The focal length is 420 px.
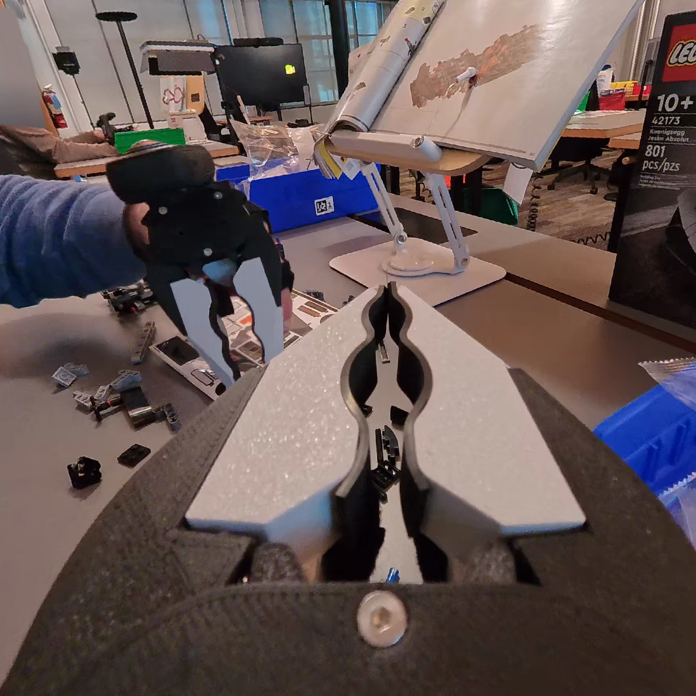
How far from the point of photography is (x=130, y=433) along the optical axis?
0.36 metres

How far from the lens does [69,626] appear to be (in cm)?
5.7

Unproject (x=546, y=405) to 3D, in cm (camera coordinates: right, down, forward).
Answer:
(4.0, 1.1, 8.2)

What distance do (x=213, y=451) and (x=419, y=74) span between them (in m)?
0.52

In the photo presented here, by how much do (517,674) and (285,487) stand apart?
0.04m

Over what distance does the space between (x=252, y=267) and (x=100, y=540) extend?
276mm

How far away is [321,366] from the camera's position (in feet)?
0.32

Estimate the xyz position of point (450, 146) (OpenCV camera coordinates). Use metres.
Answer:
(0.100, -0.194, 0.386)

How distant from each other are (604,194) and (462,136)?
4.03 meters

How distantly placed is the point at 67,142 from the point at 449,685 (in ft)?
7.97

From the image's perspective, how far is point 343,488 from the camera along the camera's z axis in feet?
0.23

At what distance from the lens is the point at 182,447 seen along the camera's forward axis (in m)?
0.08

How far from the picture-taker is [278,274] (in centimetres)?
32.7

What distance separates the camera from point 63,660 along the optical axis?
54 millimetres

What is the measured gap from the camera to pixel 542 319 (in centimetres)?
42.8

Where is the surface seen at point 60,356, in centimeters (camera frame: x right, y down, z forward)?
(-30.7, 0.6, 48.7)

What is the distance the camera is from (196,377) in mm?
413
